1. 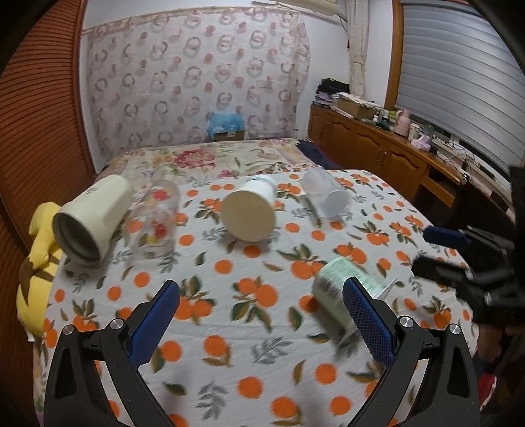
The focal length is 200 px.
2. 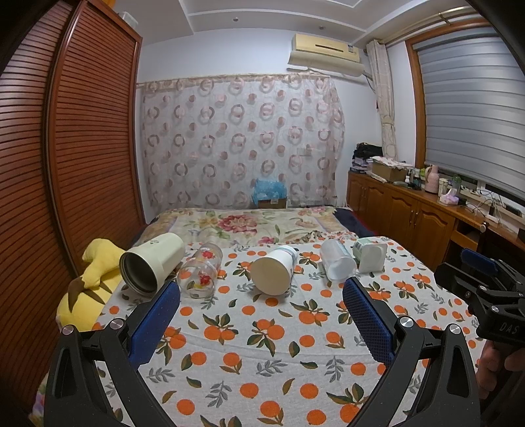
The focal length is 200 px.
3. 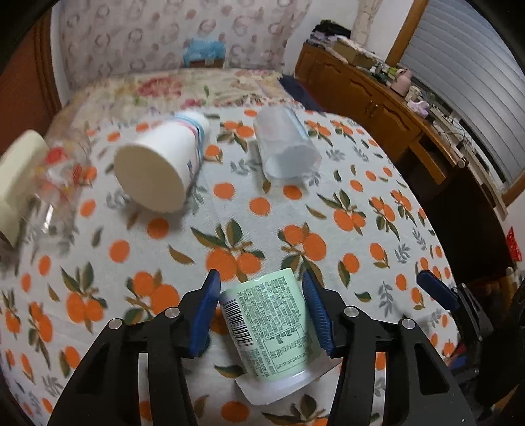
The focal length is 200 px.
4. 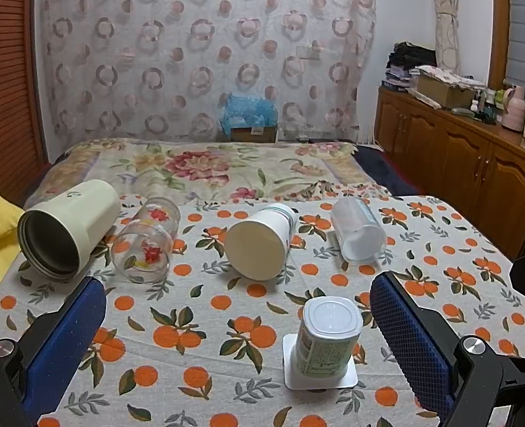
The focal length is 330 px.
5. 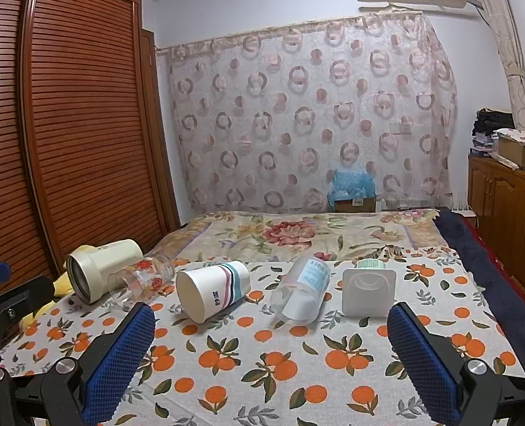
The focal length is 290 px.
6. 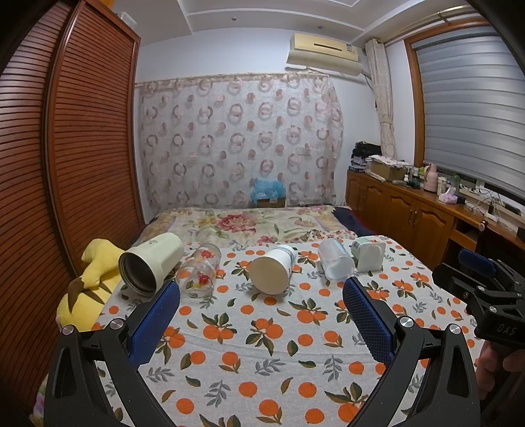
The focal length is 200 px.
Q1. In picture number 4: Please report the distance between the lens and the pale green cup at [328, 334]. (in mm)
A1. Approx. 226 mm.

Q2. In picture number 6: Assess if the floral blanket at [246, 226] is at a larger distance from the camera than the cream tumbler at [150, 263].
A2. Yes.

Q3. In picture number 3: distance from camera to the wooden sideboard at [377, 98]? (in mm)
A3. Approx. 1019 mm.

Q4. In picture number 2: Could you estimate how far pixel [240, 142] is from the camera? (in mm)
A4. Approx. 2044 mm.

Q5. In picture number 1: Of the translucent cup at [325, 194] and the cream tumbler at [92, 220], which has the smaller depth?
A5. The cream tumbler.

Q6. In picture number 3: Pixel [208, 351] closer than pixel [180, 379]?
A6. No.

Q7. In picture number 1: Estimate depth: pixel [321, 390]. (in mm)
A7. Approx. 124 mm.

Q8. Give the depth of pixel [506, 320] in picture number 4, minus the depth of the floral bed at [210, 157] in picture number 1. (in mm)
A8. -834 mm.

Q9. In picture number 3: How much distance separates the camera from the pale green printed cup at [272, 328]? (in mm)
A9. Approx. 90 mm.

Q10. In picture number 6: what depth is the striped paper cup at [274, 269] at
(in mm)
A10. Approx. 313 mm.

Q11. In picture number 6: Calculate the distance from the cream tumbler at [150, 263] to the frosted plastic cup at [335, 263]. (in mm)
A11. Approx. 323 mm.

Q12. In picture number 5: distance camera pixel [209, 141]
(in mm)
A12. Approx. 2335 mm.

